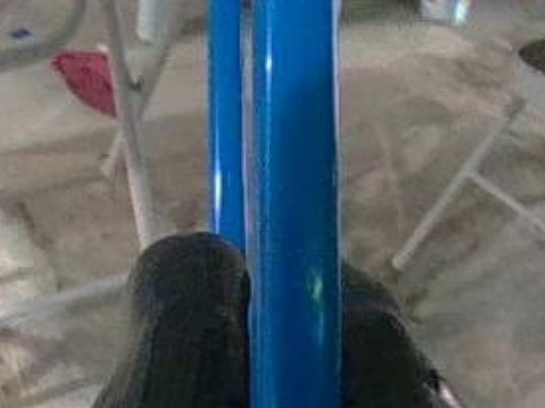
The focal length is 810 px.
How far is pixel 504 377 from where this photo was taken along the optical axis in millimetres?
1164

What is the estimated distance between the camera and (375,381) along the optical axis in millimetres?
69

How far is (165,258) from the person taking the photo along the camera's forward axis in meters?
0.08

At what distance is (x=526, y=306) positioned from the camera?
50.68 inches

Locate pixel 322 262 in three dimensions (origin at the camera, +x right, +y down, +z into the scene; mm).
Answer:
(4, 5, 63)

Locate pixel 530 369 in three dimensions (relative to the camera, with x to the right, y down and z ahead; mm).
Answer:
(369, 240, 1185)

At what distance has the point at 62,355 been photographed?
1.07 m

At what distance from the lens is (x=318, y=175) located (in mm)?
65

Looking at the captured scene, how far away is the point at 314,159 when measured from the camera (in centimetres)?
6.5

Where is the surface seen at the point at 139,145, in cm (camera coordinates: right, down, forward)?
(-16.4, -7.1, 98.4)

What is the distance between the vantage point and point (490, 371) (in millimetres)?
1170

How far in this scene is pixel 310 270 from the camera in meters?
0.06
